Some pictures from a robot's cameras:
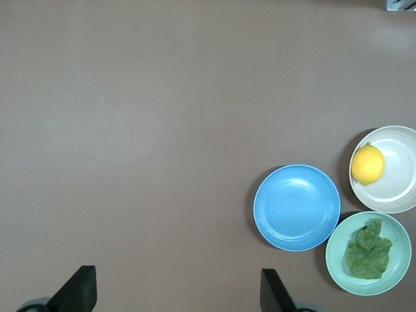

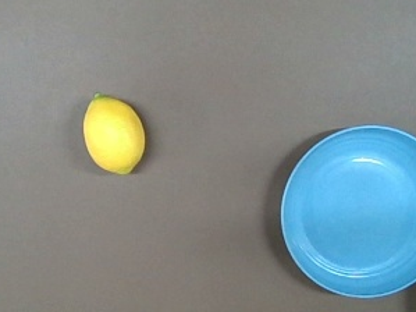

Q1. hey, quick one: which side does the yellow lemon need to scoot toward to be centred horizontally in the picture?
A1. Right.

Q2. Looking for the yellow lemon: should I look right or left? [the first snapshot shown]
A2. Right.

